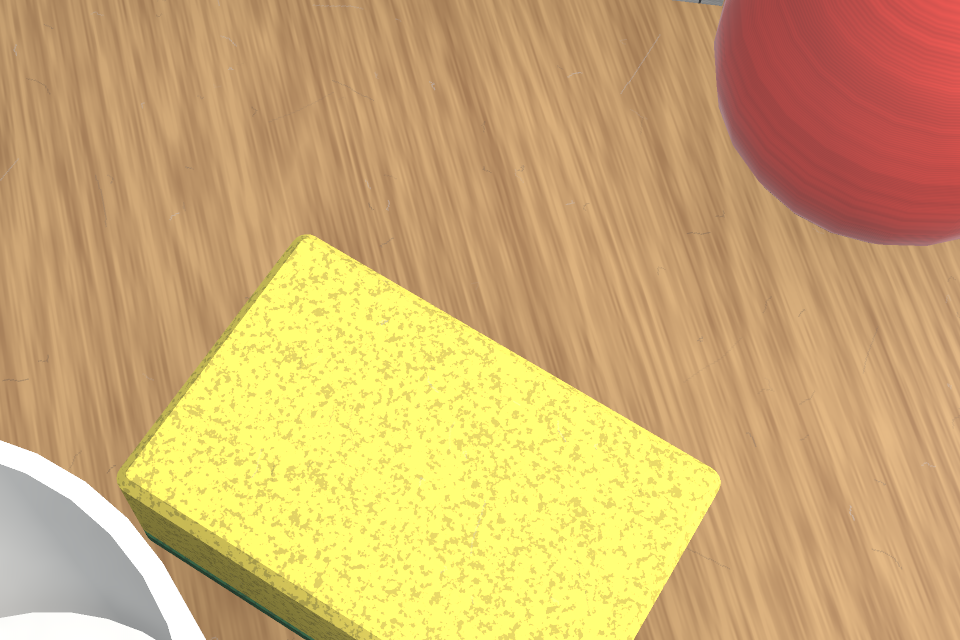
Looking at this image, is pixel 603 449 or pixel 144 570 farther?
pixel 603 449

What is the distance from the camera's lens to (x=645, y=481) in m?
0.272

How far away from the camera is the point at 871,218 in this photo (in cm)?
29.8

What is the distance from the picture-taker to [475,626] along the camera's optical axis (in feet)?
0.850

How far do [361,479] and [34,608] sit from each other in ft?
0.233

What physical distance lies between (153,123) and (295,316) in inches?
3.27

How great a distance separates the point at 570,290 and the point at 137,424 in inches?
3.85

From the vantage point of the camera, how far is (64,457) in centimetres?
30.6

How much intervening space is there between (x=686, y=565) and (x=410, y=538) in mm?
68

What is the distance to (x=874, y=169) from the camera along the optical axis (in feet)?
0.938

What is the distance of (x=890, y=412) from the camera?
32.0 cm

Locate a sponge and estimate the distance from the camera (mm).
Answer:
(407, 474), 270 mm

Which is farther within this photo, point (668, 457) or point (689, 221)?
point (689, 221)

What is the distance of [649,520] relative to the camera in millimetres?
269

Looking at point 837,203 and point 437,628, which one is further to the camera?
point 837,203

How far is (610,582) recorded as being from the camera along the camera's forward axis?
264 millimetres

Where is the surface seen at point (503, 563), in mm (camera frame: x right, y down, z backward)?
(4, 44, -264)

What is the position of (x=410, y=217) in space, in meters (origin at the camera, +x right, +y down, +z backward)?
(-0.016, -0.023, -0.333)
